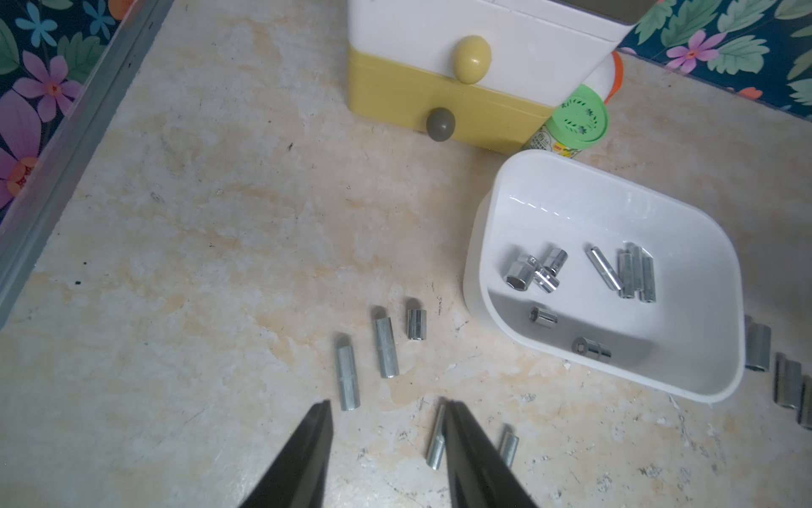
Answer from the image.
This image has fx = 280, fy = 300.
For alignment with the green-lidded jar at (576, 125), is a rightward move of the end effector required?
Yep
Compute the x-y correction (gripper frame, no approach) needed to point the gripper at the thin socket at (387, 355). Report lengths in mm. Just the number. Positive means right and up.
[-6, -97]
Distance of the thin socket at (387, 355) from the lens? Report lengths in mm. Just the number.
248
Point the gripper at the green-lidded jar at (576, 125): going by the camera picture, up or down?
up
